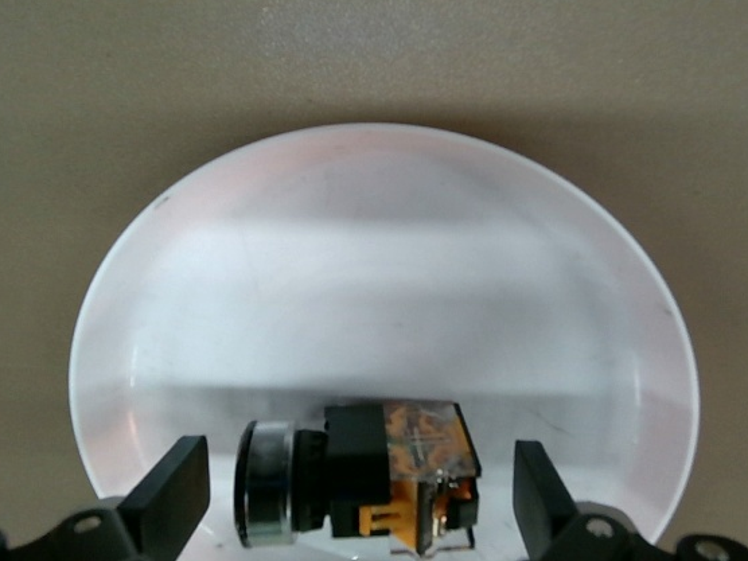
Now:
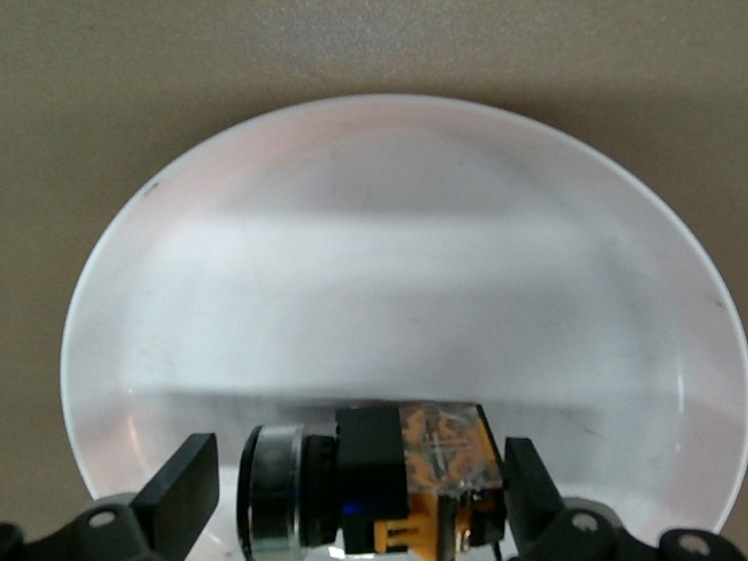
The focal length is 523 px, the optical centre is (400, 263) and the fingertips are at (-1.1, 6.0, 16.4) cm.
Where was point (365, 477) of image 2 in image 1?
[351, 467]
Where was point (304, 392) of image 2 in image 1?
[295, 388]
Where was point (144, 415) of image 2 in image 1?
[144, 411]
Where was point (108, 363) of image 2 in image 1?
[112, 363]
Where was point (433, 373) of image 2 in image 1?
[414, 372]
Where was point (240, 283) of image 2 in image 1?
[238, 288]
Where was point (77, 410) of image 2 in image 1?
[82, 407]
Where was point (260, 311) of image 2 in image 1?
[256, 314]
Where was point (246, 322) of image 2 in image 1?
[243, 323]
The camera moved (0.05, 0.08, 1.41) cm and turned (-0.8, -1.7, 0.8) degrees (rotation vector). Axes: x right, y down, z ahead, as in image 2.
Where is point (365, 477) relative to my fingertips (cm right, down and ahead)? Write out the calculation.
Match in image 1: (351, 467)
Lens distortion: small
Corrected for the turn = (351, 467) rotated by (0.8, 1.7, -0.8) degrees = (370, 459)
Parallax in y = 459 - 477 = -18 px
Pixels from centre = 459 - 263 = 196 px
Depth = (focal length × move down - pixels from centre × move ahead) / parallax = (523 × 0.08 - 196 × 1.41) / (-18) = (41.84 - 276.36) / (-18) = -234.52 / (-18) = 13.0 cm
Right of the camera = (x - centre x) × depth / focal length = (365 - 400) × 13.0 / 523 = -0.9 cm
Down from the camera = (y - centre y) × depth / focal length = (477 - 263) × 13.0 / 523 = 5.3 cm
Offset = (right, down, depth) - fingertips = (-0.9, 5.3, 13.0) - (-1.1, 6.0, 16.4) = (0.2, -0.7, -3.4) cm
Would the fingertips close on that exact spot? maybe
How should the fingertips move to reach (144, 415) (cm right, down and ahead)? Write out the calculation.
Match in image 1: (144, 411)
Lens distortion: small
Corrected for the turn = (144, 411) rotated by (0.8, 1.7, -0.8) degrees = (166, 405)
Parallax in x = 166 - 144 = 22 px
Pixels from centre = 166 - 400 = -234 px
Depth = (focal length × move right - pixels from centre × move ahead) / parallax = (523 × 0.05 - (-234) × 1.41) / 22 = (26.15 - (-329.94)) / 22 = 356.09 / 22 = 16.2 cm
Right of the camera = (x - centre x) × depth / focal length = (144 - 400) × 16.2 / 523 = -7.9 cm
Down from the camera = (y - centre y) × depth / focal length = (415 - 263) × 16.2 / 523 = 4.7 cm
Offset = (right, down, depth) - fingertips = (-7.9, 4.7, 16.2) - (-1.1, 6.0, 16.4) = (-6.8, -1.3, -0.2) cm
Would the fingertips close on that exact spot? no
